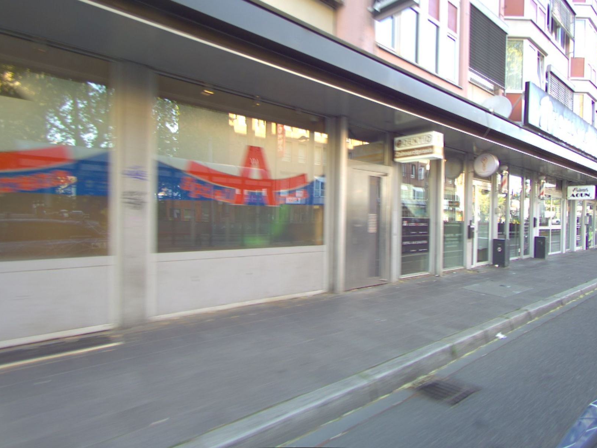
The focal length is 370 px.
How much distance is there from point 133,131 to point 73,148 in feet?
2.07

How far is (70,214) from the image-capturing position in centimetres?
396

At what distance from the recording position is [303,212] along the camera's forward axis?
274 inches

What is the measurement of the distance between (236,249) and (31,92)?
2.84 m

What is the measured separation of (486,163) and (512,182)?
3032 mm

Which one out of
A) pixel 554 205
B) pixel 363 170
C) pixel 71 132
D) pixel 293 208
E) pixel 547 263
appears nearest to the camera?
pixel 71 132

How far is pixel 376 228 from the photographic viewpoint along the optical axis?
7102 mm

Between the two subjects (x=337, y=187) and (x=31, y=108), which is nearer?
(x=31, y=108)

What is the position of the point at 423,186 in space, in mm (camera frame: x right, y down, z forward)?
(2934, -852, 8612)

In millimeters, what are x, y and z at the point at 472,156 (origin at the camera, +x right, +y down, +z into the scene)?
(4551, -1683, 9573)

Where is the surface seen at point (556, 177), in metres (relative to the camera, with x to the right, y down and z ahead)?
(10.11, -1.74, 14.34)

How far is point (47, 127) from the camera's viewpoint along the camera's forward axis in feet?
12.5

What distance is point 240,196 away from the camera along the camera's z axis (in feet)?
17.3

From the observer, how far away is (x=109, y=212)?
4.20 meters

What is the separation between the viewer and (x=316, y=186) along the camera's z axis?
6.20 meters

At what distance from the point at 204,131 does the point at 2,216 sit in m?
2.34

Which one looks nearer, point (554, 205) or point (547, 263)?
point (547, 263)

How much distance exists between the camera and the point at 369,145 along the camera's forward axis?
8.12 meters

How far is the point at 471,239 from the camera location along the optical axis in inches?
380

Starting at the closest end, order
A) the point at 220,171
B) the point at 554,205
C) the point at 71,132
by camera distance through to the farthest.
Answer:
the point at 71,132 → the point at 220,171 → the point at 554,205

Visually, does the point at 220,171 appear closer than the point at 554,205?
Yes

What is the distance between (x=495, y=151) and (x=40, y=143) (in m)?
9.98

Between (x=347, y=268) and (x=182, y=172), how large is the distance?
3.31m
